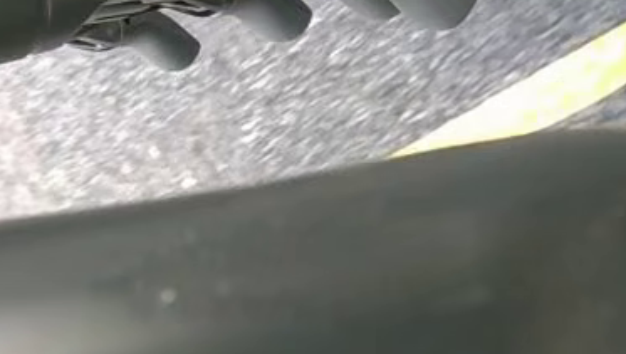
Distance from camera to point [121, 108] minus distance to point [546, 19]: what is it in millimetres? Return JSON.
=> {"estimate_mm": 394}
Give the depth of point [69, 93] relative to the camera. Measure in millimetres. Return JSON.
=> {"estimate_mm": 1172}
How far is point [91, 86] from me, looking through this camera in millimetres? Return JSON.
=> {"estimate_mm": 1138}
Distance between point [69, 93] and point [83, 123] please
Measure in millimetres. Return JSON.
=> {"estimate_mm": 55}
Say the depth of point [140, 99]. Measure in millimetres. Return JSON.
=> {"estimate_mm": 1078}
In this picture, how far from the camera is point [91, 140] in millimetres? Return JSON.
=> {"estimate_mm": 1168}
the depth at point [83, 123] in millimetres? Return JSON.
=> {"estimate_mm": 1171}
